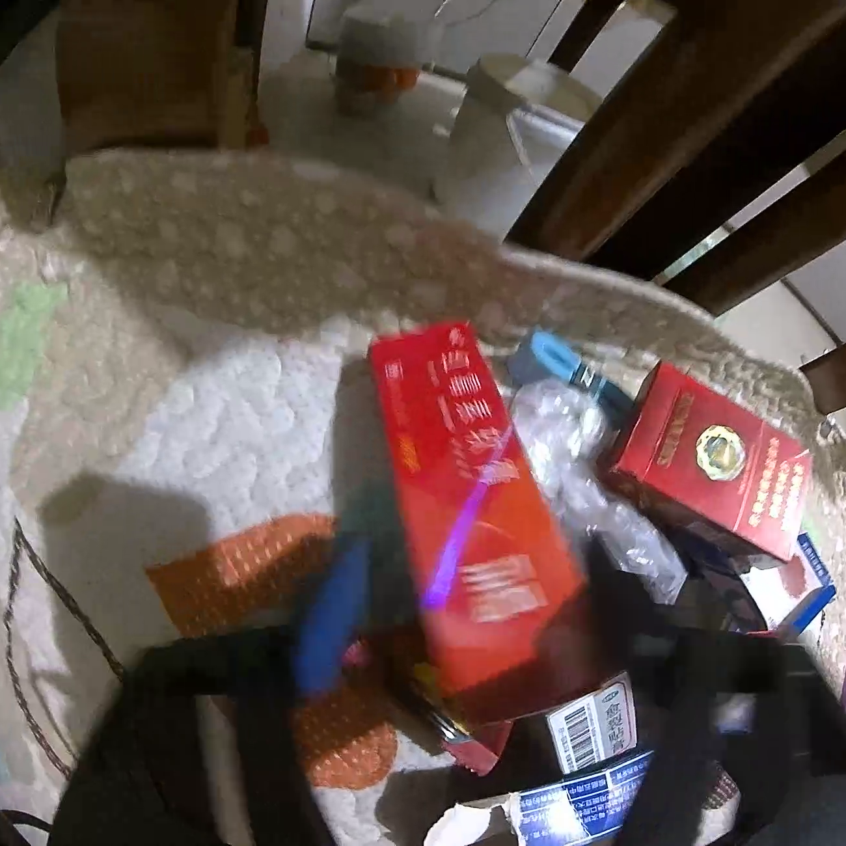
1. Is the red pack @ <496, 580>'s width bigger than 0.7 inches? Write 1 for yes and 0 for no.
1
2. How far back from the lens is the white bucket?
approx. 18.4 inches
